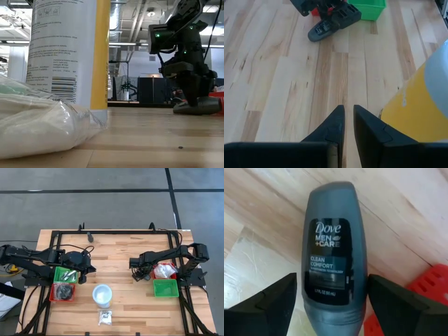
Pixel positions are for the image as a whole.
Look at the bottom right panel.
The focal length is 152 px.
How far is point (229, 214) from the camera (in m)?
0.11
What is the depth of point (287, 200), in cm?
10.6
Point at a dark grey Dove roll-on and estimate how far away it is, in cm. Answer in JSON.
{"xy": [330, 247], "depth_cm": 8.9}
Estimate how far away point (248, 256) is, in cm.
12.4
